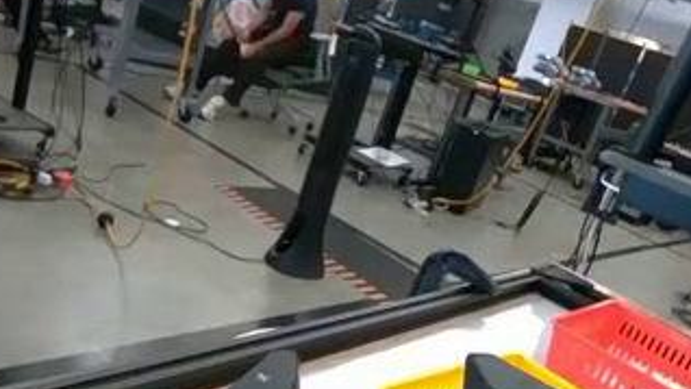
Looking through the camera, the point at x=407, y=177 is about 5.02 metres away.
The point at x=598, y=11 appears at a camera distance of 5.15 metres.
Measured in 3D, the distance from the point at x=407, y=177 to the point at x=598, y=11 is 1.78 metres.
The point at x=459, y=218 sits 4.76 metres from the camera.
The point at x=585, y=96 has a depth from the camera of 5.29 metres.
